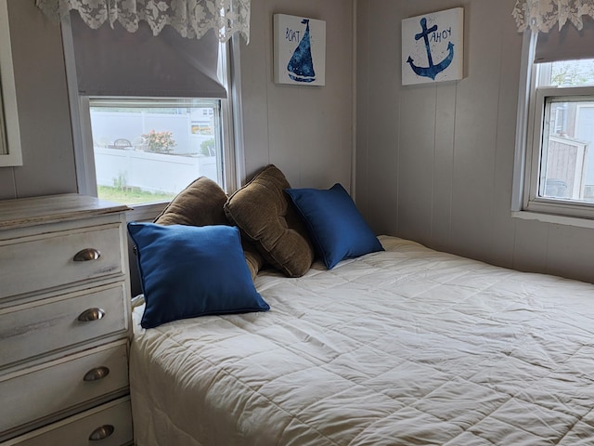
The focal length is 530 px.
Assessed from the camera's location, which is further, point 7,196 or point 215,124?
point 215,124

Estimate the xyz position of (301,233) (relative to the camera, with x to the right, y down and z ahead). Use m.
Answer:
(0.02, 0.05, 2.62)

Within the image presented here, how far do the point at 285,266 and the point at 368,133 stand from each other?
1181mm

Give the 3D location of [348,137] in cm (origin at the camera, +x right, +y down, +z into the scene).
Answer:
(32, -53, 329)

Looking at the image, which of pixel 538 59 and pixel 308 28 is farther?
pixel 308 28

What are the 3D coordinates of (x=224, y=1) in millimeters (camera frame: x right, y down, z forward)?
(-331, -1006, 2408)

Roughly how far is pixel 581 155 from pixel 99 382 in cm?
221

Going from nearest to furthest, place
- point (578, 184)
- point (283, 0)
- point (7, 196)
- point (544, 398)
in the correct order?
point (544, 398)
point (7, 196)
point (578, 184)
point (283, 0)

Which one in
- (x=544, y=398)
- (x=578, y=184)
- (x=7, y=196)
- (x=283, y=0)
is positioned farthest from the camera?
(x=283, y=0)

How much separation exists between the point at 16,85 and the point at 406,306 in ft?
5.58

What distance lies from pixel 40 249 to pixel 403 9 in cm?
228

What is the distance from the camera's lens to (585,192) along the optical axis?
239 centimetres

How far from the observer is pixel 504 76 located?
2.53 meters

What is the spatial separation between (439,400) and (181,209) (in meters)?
1.42

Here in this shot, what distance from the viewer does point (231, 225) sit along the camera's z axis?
2475 mm

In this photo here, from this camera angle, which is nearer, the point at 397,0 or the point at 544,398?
the point at 544,398

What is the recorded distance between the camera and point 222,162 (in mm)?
2764

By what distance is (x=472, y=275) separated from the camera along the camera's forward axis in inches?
94.7

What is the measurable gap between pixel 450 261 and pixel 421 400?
4.41 ft

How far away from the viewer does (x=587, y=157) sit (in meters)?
2.37

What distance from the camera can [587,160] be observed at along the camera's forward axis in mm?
2367

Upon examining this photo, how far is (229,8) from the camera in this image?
2.44m

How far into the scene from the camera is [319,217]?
8.60 ft
